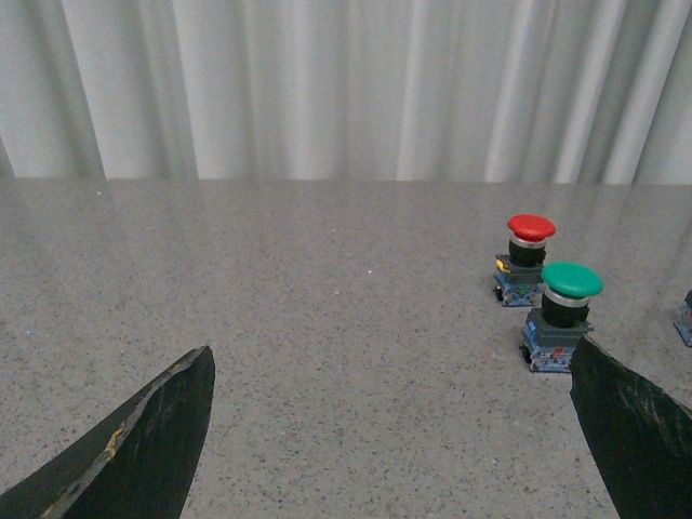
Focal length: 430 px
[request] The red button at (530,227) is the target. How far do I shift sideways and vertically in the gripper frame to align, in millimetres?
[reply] right: 141 millimetres, down: 82 millimetres
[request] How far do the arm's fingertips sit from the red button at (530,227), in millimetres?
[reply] about 291 millimetres
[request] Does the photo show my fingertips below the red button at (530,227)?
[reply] yes
